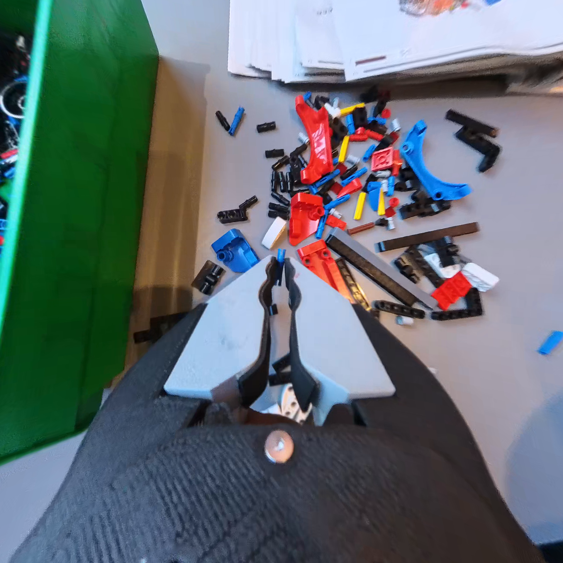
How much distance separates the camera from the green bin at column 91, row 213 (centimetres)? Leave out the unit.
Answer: 12.6
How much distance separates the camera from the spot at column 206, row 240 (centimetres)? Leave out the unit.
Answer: 19.0
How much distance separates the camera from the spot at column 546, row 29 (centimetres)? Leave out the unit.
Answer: 17.5
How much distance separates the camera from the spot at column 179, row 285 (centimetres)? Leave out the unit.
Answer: 18.6
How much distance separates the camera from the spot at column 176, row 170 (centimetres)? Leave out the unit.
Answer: 19.5
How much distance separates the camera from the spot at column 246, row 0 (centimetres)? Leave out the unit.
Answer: 20.8
